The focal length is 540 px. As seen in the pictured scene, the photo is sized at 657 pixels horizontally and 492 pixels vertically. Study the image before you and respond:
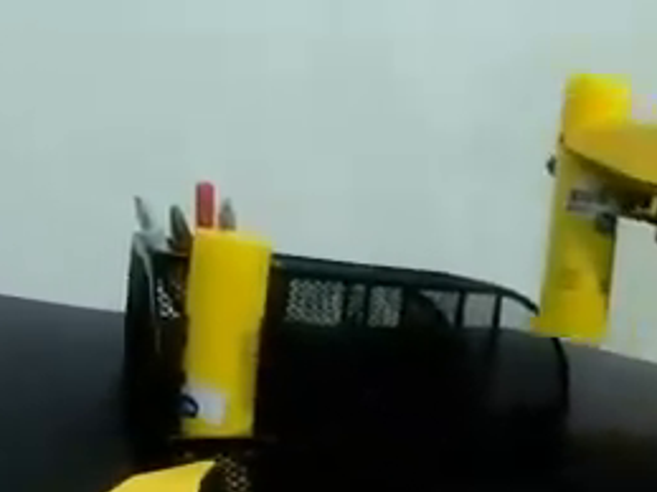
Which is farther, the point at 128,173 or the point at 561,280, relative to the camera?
the point at 128,173

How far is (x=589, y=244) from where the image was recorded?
0.632 feet

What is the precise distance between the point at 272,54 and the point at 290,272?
40.3 centimetres

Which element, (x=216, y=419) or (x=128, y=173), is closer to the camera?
(x=216, y=419)

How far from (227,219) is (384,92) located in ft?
1.610

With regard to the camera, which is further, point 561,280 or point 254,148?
point 254,148

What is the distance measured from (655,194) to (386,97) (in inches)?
21.46

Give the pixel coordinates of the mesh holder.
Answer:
(384, 363)

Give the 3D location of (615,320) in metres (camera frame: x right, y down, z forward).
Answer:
(0.551, 0.151, 0.940)

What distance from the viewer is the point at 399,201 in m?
0.714

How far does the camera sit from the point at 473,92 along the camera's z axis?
743 mm

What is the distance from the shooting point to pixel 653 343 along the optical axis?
997 mm

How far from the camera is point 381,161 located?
2.283ft

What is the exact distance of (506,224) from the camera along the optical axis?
794 mm

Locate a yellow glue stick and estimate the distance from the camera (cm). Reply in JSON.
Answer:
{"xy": [584, 209], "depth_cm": 19.3}

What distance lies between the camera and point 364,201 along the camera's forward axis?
2.268 feet

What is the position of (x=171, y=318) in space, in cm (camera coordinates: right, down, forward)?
(-6.4, 2.7, 20.7)

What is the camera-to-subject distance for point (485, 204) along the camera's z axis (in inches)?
30.43

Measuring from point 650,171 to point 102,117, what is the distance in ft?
1.760
